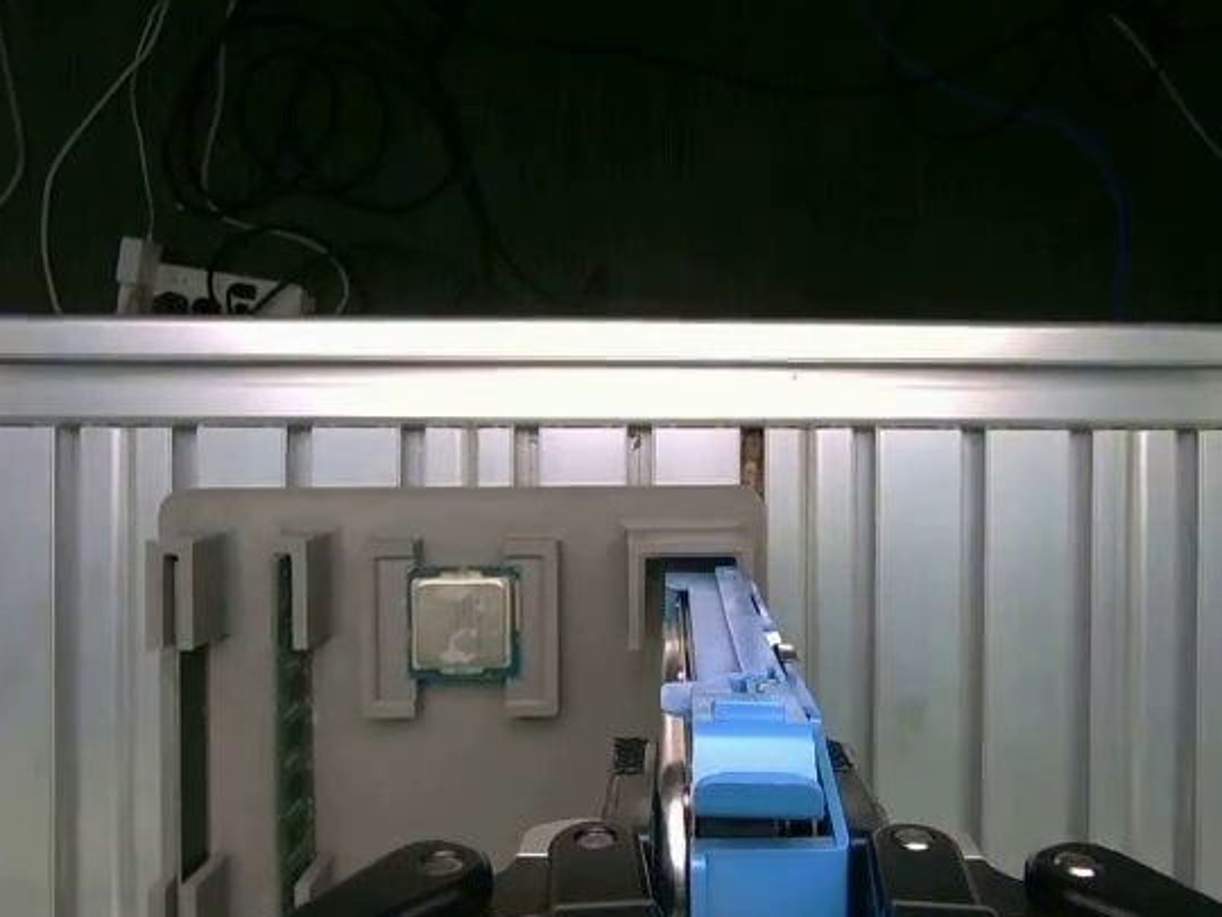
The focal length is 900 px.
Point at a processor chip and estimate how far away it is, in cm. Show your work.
Pixel: (458, 623)
Endpoints: (463, 569), (463, 680)
Size in the image = 680 − 569 = 111 px
Actual size ≈ 3.7 cm
Depth = focal length × actual size ÷ size in the image = 900 × 3.7 ÷ 111 = 30.0 cm
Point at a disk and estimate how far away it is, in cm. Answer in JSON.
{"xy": [743, 743], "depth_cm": 12.7}
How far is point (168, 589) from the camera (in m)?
0.28
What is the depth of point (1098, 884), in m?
0.10
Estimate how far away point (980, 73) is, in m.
1.16
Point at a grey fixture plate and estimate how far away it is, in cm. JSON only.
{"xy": [564, 530], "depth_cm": 30.7}
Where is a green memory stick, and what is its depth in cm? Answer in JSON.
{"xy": [293, 709], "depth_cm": 29.0}
